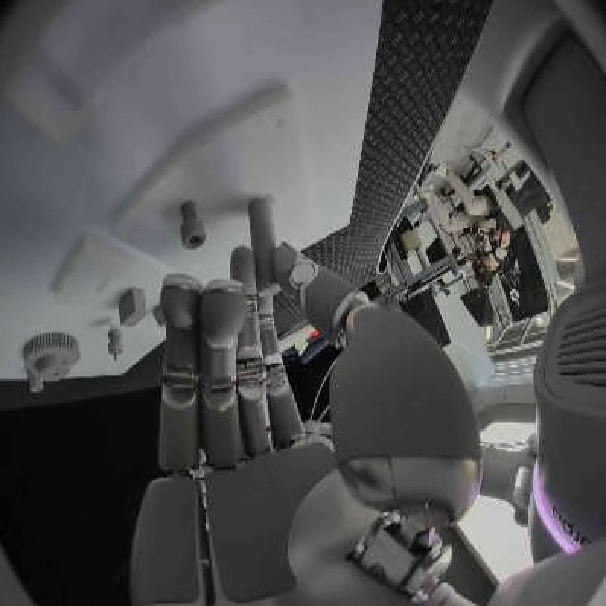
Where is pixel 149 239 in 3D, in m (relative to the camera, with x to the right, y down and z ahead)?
(-0.096, -0.034, 0.107)

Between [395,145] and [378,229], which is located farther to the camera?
[378,229]

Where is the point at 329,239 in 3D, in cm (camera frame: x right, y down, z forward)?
(3.4, -6.5, 25.8)

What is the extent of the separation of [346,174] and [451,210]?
2666 millimetres

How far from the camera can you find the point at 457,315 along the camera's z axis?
9.395ft

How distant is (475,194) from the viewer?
5.312 ft

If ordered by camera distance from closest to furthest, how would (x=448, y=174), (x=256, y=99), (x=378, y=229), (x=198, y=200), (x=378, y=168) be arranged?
(x=256, y=99), (x=198, y=200), (x=378, y=168), (x=378, y=229), (x=448, y=174)

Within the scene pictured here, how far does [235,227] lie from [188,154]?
66 mm

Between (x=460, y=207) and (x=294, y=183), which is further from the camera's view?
(x=460, y=207)

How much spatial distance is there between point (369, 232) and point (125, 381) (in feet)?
1.62

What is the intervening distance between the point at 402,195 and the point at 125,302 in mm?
313

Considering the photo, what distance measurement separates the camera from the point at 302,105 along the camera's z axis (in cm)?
9.2

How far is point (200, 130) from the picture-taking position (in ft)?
0.25

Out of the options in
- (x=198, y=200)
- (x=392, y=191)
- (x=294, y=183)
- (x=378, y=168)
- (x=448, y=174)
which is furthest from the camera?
(x=448, y=174)

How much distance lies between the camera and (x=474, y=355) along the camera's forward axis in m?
2.77

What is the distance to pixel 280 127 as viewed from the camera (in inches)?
3.76

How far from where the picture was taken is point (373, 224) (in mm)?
281

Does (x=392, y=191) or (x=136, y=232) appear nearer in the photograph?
(x=136, y=232)

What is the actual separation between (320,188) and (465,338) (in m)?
3.88

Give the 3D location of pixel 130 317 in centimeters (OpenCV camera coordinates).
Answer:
(-12.8, 0.6, 12.0)

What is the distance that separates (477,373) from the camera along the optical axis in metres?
2.77

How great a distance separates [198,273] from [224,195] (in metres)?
0.08

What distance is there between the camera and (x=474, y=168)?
1693mm
